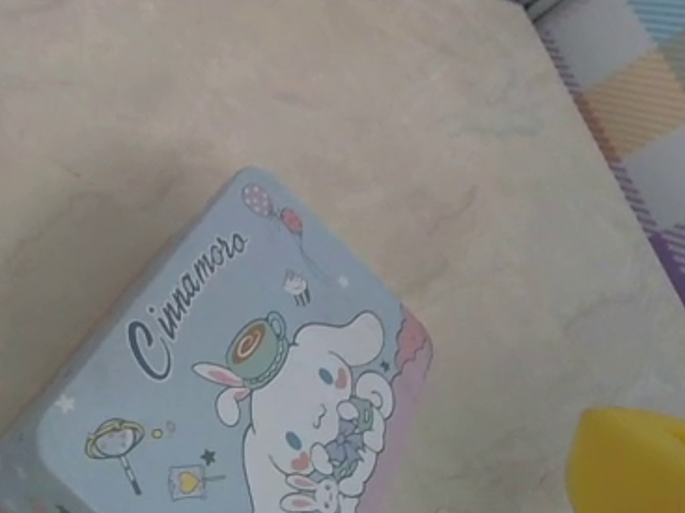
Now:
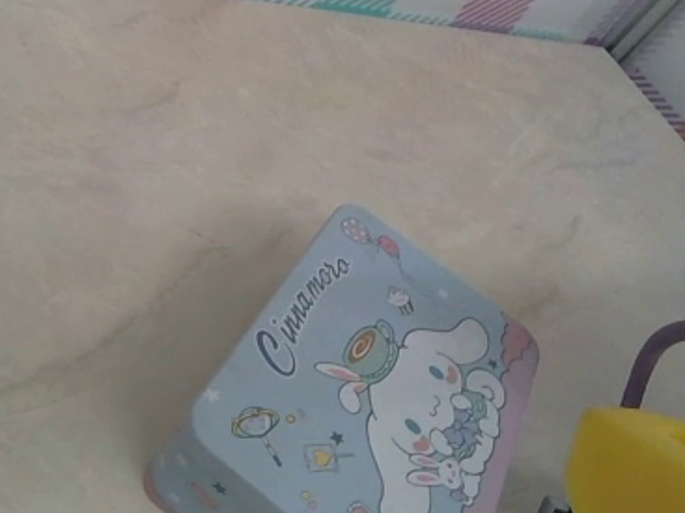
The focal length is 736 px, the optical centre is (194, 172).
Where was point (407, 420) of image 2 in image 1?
[289, 434]
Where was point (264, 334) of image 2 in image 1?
[137, 326]
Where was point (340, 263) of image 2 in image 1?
[236, 240]
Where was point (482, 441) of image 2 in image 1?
[364, 457]
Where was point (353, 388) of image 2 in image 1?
[233, 395]
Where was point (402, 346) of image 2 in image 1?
[292, 343]
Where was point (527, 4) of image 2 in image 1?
out of view
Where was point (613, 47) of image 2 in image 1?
[529, 6]
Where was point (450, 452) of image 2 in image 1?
[330, 471]
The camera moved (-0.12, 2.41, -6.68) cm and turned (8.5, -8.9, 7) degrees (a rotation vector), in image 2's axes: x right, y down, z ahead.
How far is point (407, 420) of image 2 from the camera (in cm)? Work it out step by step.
Match in image 1: (289, 434)
Lens distortion: small
Without the rotation = (289, 434) rotated by (-8.5, 8.9, -7) degrees = (462, 555)
Disparity in y = 555 - 420 = 135 px
Pixels from centre = 555 - 172 = 383 px
Depth = (focal length * move down - pixels from centre * move ahead) / disparity = (736 * 2.41 - 383 * (-6.68)) / 135 = (1773.76 - (-2558.44)) / 135 = 4332.2 / 135 = 32.1 cm
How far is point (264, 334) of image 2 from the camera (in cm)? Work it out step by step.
Match in image 1: (137, 326)
Lens distortion: small
Without the rotation = (137, 326) rotated by (-8.5, 8.9, -7) degrees = (279, 444)
Disparity in y = 444 - 334 = 110 px
Pixels from centre = 444 - 172 = 272 px
Depth = (focal length * move down - pixels from centre * move ahead) / disparity = (736 * 2.41 - 272 * (-6.68)) / 110 = (1773.76 - (-1816.96)) / 110 = 3590.72 / 110 = 32.6 cm
